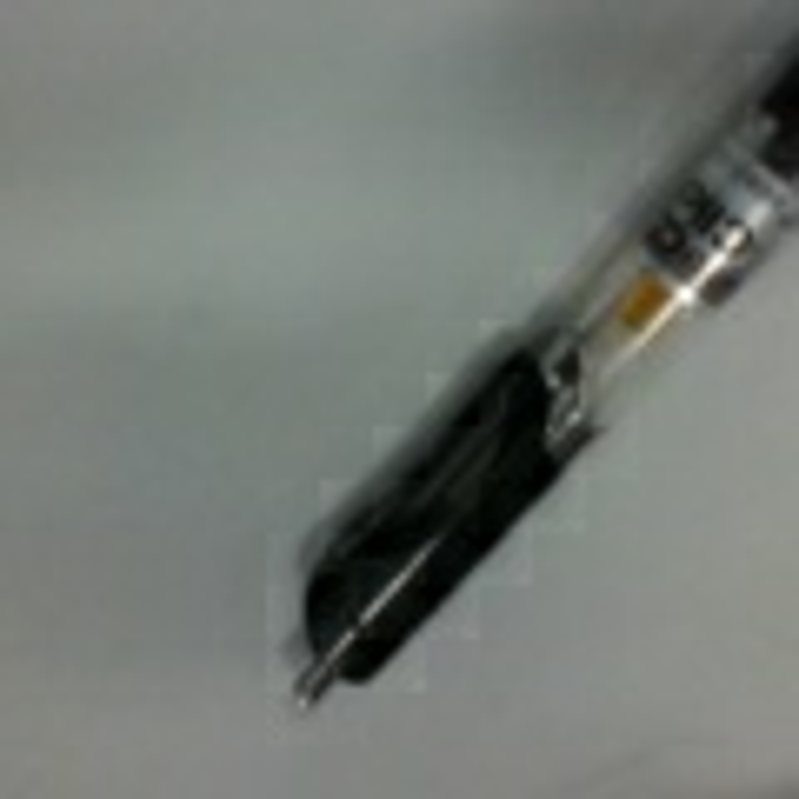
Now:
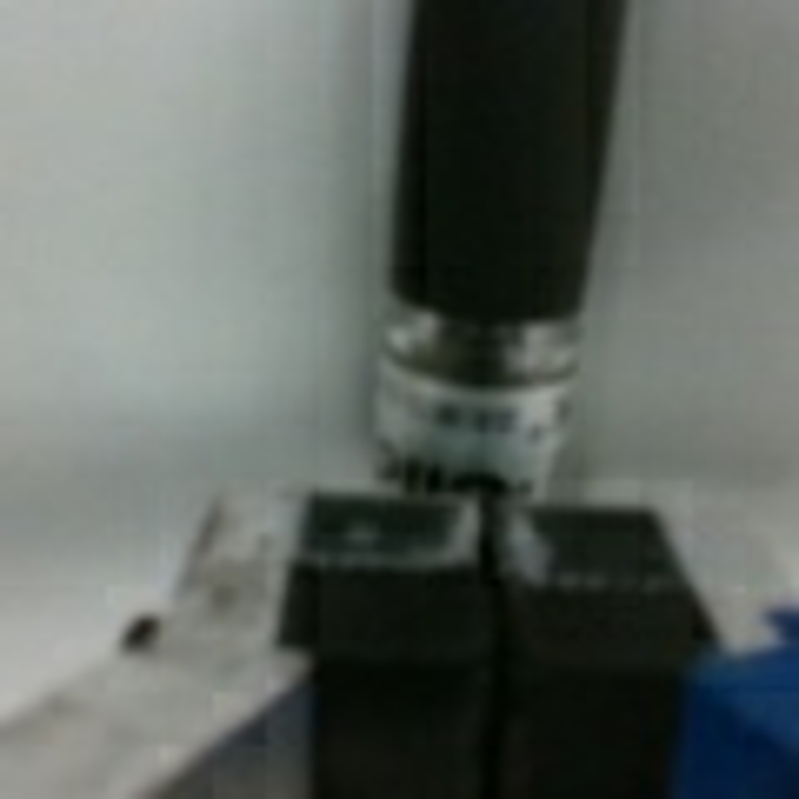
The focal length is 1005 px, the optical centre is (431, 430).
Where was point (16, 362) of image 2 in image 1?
[412, 165]
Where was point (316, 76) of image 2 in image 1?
out of view
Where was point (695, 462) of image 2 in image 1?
out of view
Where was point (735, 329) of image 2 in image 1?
out of view
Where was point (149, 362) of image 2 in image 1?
[493, 162]
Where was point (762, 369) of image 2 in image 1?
out of view
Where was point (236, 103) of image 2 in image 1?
out of view
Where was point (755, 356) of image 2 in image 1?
out of view
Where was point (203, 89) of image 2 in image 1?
out of view
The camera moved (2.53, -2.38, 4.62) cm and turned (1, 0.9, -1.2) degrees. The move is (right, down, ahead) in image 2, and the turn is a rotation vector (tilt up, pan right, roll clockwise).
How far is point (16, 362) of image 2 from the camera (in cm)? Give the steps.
In image 1: (412, 165)
Lens distortion: small
With the camera's turn undone = (412, 165) rotated by (-1, -0.9, 1.2) degrees = (402, 183)
Parallax in x = 402 − 16 = 386 px
Pixels from centre = 402 − 431 = -29 px
Depth = (focal length × move right − pixels from centre × move ahead) / parallax = (1005 × 2.53 − (-29) × 4.62) / 386 = (2542.65 − (-133.98)) / 386 = 2676.63 / 386 = 6.9 cm
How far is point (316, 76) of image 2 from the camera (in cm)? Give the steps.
In image 1: out of view, so can't triangulate
Estimated depth ≈ 6.1 cm
